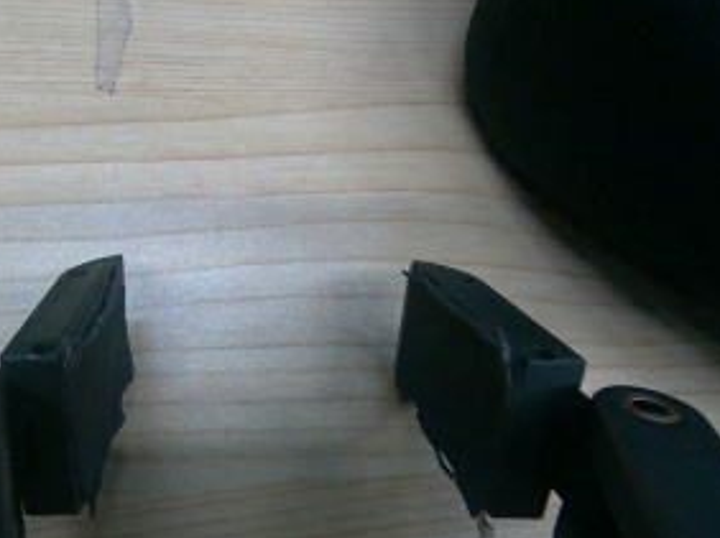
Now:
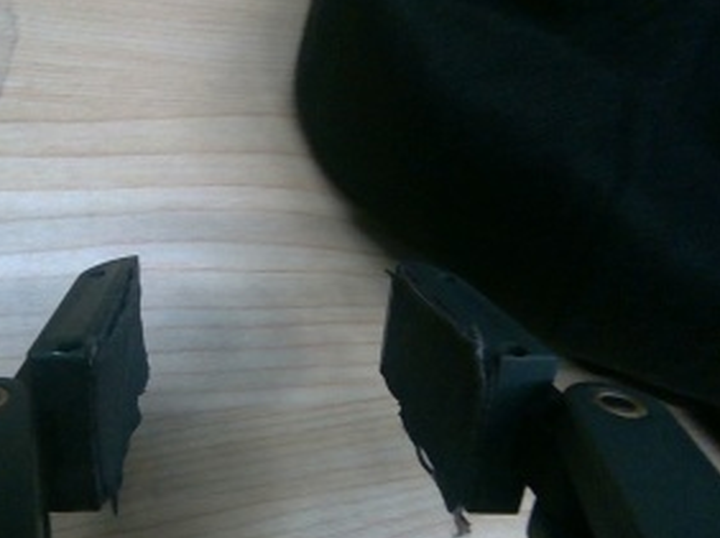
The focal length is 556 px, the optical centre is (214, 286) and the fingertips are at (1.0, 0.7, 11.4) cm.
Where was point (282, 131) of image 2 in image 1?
[446, 122]
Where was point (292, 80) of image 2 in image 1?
[457, 60]
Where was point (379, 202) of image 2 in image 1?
[564, 194]
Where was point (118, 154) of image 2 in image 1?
[249, 155]
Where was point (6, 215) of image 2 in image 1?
[119, 230]
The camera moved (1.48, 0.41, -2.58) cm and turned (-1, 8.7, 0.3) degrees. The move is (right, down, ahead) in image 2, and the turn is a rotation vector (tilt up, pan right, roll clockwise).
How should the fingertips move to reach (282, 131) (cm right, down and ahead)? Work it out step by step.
Same point in image 1: (446, 122)
Lens distortion: small
Without the rotation = (446, 122) rotated by (1, -8.7, -0.3) degrees = (352, 119)
Parallax in x = 352 - 282 = 70 px
Pixels from centre = 352 - 214 = 138 px
Depth = (focal length · move right - pixels from centre · move ahead) / parallax = (556 · 1.48 - 138 · (-2.58)) / 70 = (822.88 - (-356.04)) / 70 = 1178.92 / 70 = 16.8 cm
Right of the camera = (x - centre x) · depth / focal length = (282 - 214) · 16.8 / 556 = 2.1 cm
Down from the camera = (y - centre y) · depth / focal length = (131 - 286) · 16.8 / 556 = -4.7 cm
Offset = (right, down, depth) - fingertips = (2.1, -4.7, 16.8) - (1.0, 0.7, 11.4) = (1.1, -5.4, 5.4) cm
If I closed now, would that point be between the fingertips? no
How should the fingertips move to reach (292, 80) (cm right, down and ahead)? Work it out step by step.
Same point in image 1: (457, 60)
Lens distortion: small
Without the rotation = (457, 60) rotated by (1, -8.7, -0.3) degrees = (362, 60)
Parallax in x = 362 - 292 = 70 px
Pixels from centre = 362 - 214 = 148 px
Depth = (focal length · move right - pixels from centre · move ahead) / parallax = (556 · 1.48 - 148 · (-2.58)) / 70 = (822.88 - (-381.84)) / 70 = 1204.72 / 70 = 17.2 cm
Right of the camera = (x - centre x) · depth / focal length = (292 - 214) · 17.2 / 556 = 2.4 cm
Down from the camera = (y - centre y) · depth / focal length = (80 - 286) · 17.2 / 556 = -6.4 cm
Offset = (right, down, depth) - fingertips = (2.4, -6.4, 17.2) - (1.0, 0.7, 11.4) = (1.4, -7.1, 5.8) cm
If I closed now, would that point be between the fingertips? no
